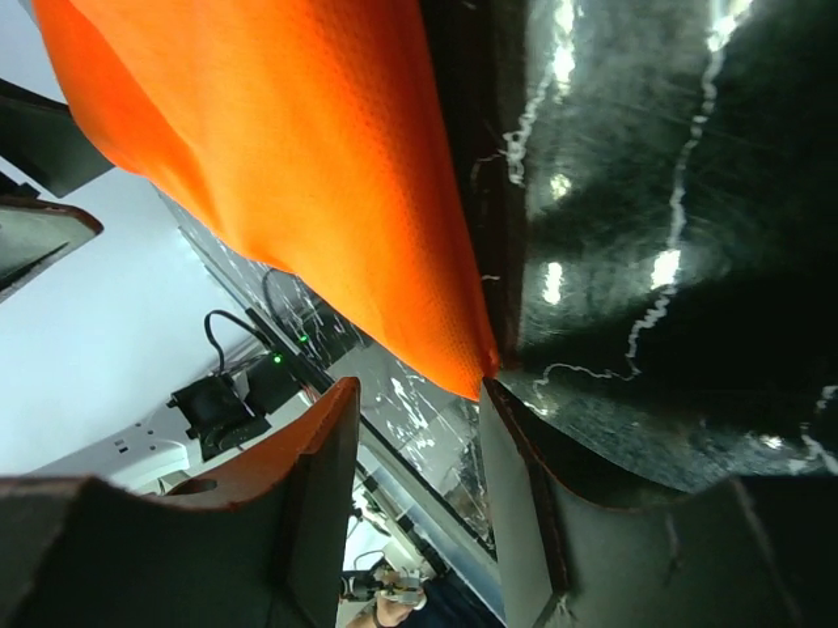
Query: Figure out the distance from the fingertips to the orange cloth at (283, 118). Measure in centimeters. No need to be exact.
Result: 8 centimeters
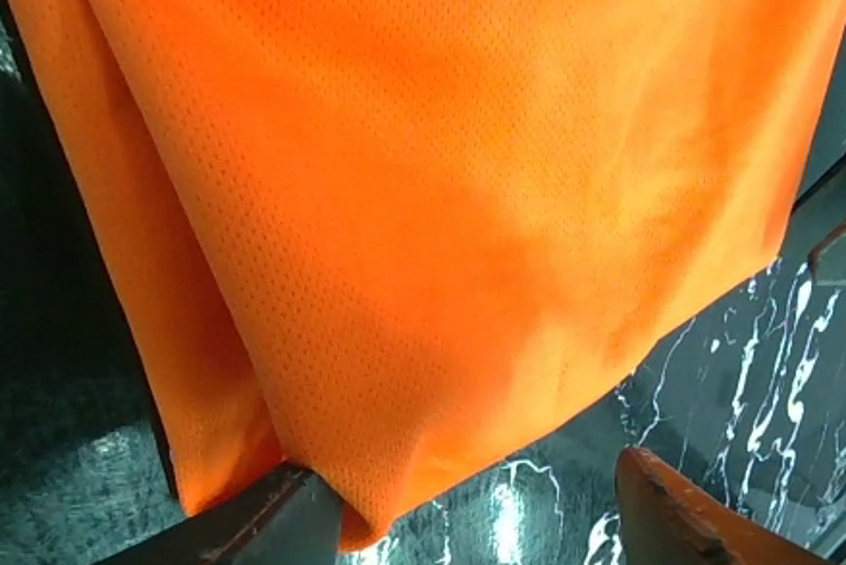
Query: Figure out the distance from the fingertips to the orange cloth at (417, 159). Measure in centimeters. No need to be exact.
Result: 6 centimeters
